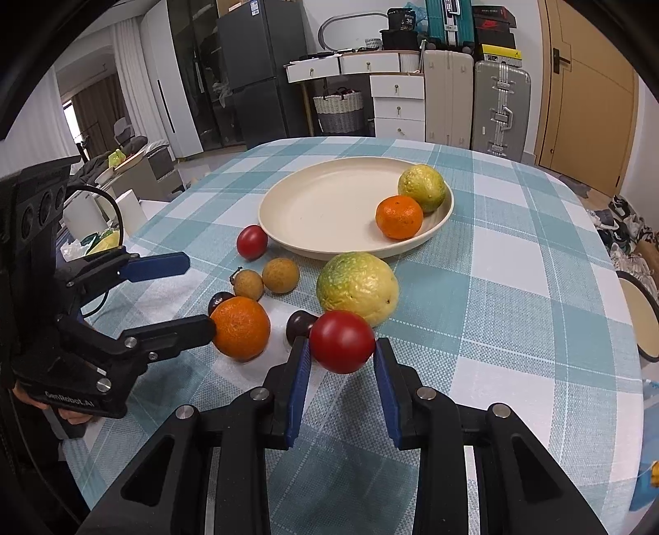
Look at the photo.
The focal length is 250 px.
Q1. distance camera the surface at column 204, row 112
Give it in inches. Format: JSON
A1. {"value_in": 82.0}

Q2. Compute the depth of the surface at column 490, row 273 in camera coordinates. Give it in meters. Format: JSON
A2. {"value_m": 0.198}

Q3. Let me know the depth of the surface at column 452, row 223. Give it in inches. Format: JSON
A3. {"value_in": 9.8}

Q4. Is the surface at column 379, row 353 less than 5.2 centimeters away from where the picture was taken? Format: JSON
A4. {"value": false}

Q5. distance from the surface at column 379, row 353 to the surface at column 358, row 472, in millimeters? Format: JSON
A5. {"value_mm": 76}

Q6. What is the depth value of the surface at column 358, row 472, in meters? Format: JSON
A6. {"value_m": 0.113}

